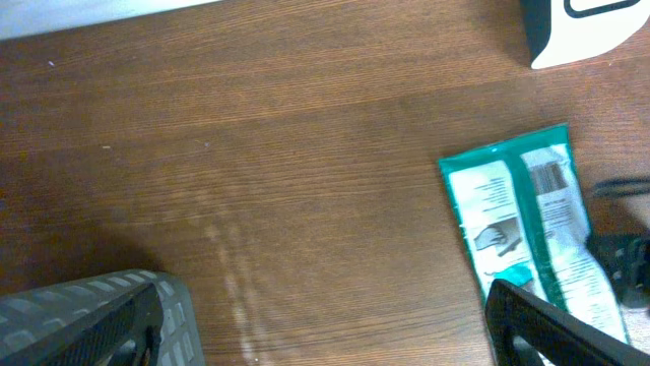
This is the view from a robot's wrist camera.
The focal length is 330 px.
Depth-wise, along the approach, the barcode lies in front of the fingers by 24.5 centimetres.
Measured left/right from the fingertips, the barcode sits 23.4 centimetres right.
